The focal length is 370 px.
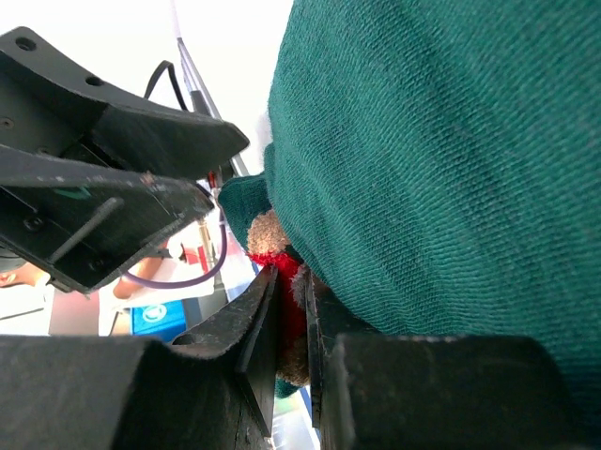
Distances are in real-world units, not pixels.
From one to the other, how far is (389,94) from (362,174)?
0.75 inches

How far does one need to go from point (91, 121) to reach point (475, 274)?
0.596ft

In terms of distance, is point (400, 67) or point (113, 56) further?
point (113, 56)

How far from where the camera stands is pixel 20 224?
0.154 meters

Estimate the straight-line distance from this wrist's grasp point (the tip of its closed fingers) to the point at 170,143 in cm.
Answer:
8.3

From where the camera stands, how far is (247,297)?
0.102 m

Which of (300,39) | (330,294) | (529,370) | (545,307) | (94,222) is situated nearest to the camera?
(529,370)

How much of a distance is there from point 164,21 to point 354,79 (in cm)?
62.7

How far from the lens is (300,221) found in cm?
11.2

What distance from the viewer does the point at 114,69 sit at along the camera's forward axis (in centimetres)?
59.0

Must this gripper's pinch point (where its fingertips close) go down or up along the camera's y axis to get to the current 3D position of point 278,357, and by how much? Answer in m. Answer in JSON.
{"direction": "down", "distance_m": 0.026}

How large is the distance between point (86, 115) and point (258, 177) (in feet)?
0.307

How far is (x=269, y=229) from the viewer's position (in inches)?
5.41

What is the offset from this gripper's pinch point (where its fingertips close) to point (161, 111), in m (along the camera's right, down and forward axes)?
(-0.059, -0.068, 0.012)

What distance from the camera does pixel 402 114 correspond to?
64mm

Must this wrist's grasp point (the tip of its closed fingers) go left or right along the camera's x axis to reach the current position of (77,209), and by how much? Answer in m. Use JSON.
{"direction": "left", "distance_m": 0.090}

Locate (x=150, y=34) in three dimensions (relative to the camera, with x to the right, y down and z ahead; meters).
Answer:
(-0.250, -0.300, 0.579)

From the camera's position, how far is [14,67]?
0.535 feet

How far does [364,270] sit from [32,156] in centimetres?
13.2

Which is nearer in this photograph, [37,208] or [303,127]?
[303,127]

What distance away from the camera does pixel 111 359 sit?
0.033 metres

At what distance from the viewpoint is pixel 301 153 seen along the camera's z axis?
0.095m

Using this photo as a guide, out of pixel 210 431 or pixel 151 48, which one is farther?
pixel 151 48

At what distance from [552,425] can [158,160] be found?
18.4 centimetres

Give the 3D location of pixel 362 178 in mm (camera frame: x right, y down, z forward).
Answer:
(12, -10, 80)

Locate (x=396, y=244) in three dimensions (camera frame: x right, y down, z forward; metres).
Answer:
(0.018, 0.004, 0.077)

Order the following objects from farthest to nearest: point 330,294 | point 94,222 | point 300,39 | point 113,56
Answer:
point 113,56 → point 94,222 → point 330,294 → point 300,39
